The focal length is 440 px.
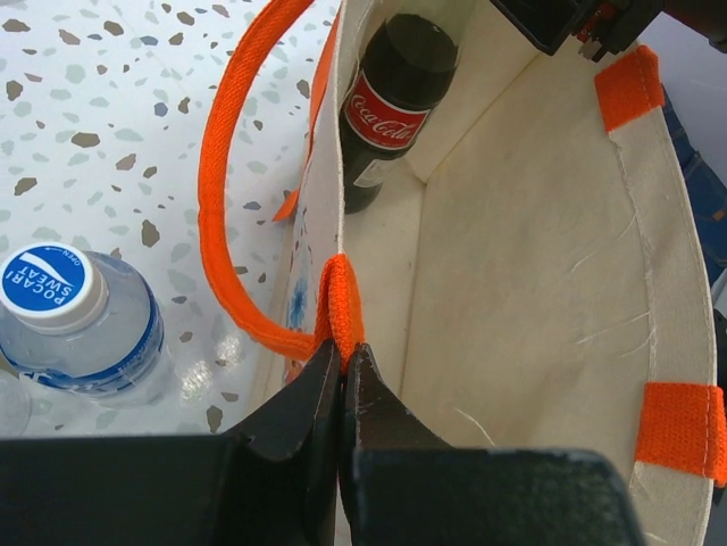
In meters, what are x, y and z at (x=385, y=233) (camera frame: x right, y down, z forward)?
(0.015, -0.043, 0.447)

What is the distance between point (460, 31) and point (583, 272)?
0.560 ft

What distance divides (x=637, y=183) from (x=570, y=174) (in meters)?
0.045

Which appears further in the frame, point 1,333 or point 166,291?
point 166,291

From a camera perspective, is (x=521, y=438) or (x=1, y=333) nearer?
(x=1, y=333)

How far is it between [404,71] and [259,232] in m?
0.203

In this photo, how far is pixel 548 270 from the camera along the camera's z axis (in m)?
0.278

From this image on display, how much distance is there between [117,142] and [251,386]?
246mm

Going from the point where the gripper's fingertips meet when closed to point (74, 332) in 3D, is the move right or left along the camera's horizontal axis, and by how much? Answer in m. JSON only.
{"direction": "left", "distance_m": 0.108}

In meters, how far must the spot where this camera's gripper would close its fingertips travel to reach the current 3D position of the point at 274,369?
0.240

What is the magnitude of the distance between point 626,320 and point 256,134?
366 millimetres

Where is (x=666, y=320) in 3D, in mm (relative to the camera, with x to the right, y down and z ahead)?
(140, 21, 207)

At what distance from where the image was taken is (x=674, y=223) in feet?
0.705

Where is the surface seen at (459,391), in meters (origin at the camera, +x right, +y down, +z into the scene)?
(0.065, 0.085, 0.325)

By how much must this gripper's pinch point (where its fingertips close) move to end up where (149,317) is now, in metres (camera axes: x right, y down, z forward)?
(-0.095, -0.005, 0.056)

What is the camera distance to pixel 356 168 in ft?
1.172

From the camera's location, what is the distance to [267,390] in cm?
36.4

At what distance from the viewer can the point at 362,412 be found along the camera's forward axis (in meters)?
0.086

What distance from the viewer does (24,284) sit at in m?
0.150

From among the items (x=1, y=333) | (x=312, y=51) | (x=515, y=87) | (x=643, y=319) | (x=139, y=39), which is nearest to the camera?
(x=1, y=333)

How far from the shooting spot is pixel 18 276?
0.494ft

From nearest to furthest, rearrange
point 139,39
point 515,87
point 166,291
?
1. point 515,87
2. point 166,291
3. point 139,39

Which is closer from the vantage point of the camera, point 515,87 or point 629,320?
point 629,320

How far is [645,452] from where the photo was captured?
19.3cm

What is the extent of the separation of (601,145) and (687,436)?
0.525ft

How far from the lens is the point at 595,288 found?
0.805 ft

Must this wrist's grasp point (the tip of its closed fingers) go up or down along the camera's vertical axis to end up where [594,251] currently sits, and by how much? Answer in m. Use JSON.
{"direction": "up", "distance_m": 0.038}
